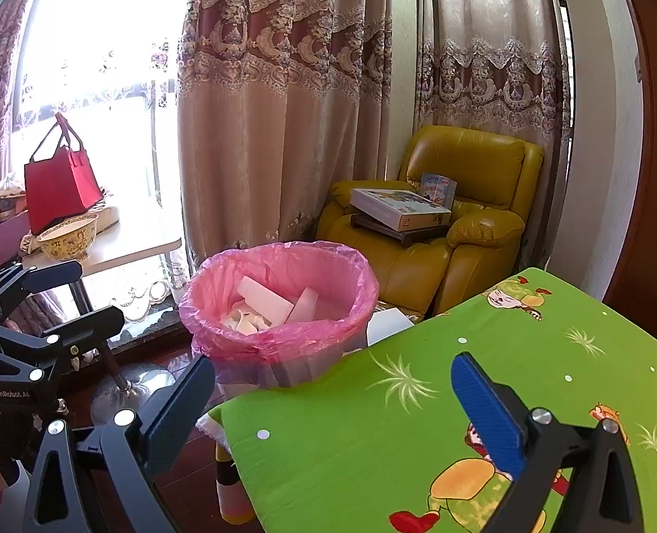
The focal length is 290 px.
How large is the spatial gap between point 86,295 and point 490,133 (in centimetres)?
197.9

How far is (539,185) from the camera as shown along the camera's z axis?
4.152ft

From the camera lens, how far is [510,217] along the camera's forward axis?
1.067 metres

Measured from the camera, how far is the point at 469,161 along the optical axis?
4.416 feet

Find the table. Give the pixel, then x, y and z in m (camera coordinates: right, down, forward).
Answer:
[427, 413], at (0.087, 0.128, 0.217)

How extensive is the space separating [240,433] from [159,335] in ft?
4.103

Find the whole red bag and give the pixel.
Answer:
(59,189)

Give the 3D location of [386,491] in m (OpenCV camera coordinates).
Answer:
(0.040, 0.159, 0.154)

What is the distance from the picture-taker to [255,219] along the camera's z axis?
126.7 centimetres

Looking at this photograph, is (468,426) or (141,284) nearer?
(468,426)

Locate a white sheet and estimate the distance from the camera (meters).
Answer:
[388, 324], 0.617 meters

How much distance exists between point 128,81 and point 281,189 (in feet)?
2.962

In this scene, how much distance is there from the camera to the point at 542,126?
1.160 meters

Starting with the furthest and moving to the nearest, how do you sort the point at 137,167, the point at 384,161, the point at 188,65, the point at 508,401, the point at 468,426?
the point at 384,161 → the point at 137,167 → the point at 188,65 → the point at 468,426 → the point at 508,401

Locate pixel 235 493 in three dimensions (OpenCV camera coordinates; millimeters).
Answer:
(-120, 285, 265)

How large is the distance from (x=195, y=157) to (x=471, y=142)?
1.363 m

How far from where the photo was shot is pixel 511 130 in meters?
1.344

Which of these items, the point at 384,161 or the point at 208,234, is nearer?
the point at 208,234

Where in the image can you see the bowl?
(69,238)

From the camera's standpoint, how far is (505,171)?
1.219 metres

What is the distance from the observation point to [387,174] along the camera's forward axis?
1.766 meters

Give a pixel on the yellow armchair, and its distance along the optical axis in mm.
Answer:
(465, 222), 964 mm
